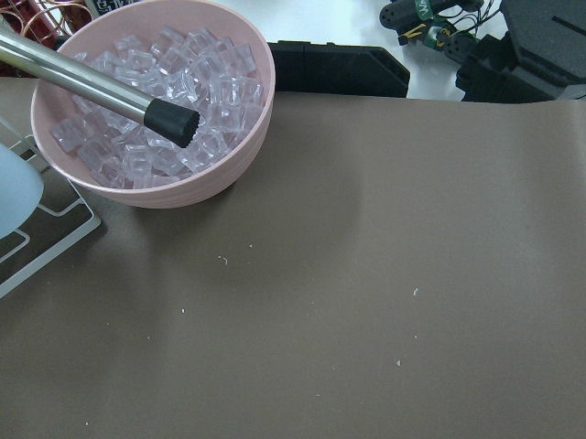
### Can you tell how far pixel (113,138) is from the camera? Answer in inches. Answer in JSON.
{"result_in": 14.3}

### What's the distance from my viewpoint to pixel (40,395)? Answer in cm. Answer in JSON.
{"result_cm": 34.1}

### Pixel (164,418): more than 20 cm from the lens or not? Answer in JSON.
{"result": true}

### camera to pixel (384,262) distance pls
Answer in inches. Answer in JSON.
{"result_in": 14.5}

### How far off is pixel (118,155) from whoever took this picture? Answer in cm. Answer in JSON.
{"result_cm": 35.9}

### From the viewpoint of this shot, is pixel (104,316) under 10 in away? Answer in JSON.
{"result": false}

